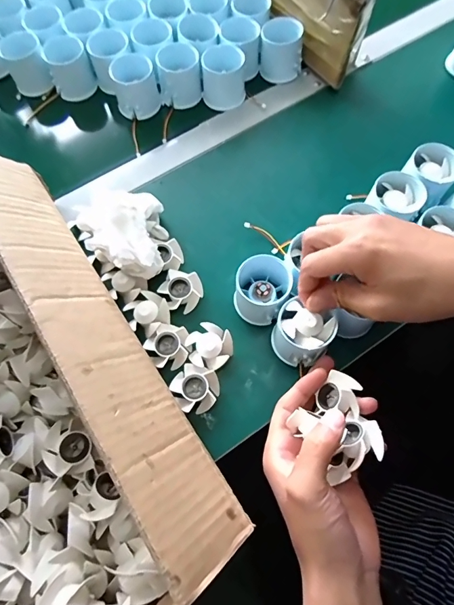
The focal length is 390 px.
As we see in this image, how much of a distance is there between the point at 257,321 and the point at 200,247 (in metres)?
0.109

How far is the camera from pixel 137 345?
0.319m

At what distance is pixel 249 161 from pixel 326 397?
30.0cm

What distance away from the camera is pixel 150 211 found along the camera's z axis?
1.324 ft

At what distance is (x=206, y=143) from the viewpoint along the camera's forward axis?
0.483 meters

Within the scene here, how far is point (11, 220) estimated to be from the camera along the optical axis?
314 millimetres

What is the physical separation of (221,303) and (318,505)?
0.207 meters

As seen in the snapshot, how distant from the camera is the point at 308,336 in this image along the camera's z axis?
1.089 feet

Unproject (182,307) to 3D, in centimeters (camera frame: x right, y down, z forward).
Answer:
(-4.6, 0.6, 39.6)

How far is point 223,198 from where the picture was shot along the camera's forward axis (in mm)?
456

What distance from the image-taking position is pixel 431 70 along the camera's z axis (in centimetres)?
53.8

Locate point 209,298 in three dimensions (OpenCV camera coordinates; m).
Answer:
(-0.018, -0.004, 0.404)

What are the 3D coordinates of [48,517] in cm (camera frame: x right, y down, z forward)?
(-13.7, 16.5, 29.4)

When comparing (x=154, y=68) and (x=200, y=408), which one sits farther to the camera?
(x=154, y=68)

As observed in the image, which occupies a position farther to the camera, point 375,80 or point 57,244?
point 375,80

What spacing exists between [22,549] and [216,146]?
44.8 centimetres

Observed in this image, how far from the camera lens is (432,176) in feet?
1.383

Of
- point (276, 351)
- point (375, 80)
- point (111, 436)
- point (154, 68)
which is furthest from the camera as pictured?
point (375, 80)

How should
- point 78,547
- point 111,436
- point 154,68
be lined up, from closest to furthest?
point 111,436 < point 78,547 < point 154,68

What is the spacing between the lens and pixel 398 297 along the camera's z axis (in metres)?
0.277

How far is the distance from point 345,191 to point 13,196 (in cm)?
34.7

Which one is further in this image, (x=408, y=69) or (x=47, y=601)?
(x=408, y=69)

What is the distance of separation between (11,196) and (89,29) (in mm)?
304
